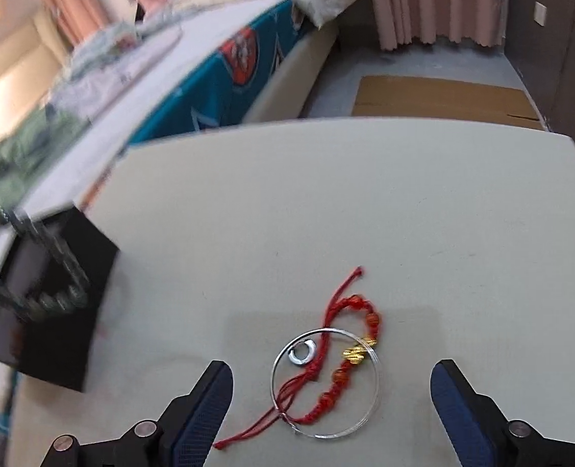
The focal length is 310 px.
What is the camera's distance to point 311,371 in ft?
0.436

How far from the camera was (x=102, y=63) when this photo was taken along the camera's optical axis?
76.2 cm

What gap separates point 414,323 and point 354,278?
0.038m

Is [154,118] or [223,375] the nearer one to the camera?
[223,375]

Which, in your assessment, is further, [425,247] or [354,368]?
[425,247]

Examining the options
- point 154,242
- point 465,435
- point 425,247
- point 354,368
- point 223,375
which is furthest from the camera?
point 154,242

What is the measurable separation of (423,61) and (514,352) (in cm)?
142.9

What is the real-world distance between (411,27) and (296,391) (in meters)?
1.546

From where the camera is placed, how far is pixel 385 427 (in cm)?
10.9

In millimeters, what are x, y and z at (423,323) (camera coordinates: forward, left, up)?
(131, -63, -41)

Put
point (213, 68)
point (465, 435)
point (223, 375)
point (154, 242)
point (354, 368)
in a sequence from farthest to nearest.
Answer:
1. point (213, 68)
2. point (154, 242)
3. point (354, 368)
4. point (223, 375)
5. point (465, 435)

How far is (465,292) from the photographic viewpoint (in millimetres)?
133

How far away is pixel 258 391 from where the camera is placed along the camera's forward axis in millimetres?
135

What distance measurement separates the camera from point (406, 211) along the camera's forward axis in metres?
0.171

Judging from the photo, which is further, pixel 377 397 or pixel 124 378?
pixel 124 378

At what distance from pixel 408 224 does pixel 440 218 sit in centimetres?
1.9

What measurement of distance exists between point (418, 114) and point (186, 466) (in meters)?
1.080

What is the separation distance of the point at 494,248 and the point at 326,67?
4.501 ft

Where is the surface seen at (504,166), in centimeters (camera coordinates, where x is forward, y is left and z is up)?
(17.0, -14.0, 5.1)

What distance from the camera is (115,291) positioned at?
0.202 m

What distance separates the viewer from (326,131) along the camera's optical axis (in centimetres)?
23.5

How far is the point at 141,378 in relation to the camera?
15.6 cm

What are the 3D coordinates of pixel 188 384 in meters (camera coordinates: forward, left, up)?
(0.147, 0.055, -0.077)
